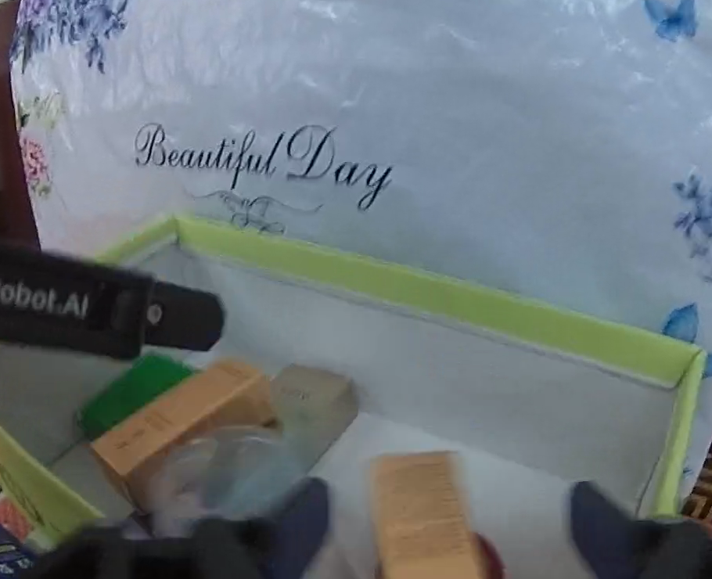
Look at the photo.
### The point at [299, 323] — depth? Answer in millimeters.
Close to 295 mm.

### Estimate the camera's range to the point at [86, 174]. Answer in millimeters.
Roughly 364 mm from the viewpoint.

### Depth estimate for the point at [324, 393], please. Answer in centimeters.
28.5 cm, roughly.

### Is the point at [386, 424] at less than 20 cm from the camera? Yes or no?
No

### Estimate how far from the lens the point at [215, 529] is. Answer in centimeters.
The point at [215, 529] sits about 8.8 cm away.

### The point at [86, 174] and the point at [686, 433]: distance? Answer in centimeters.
Looks like 37.6 cm.

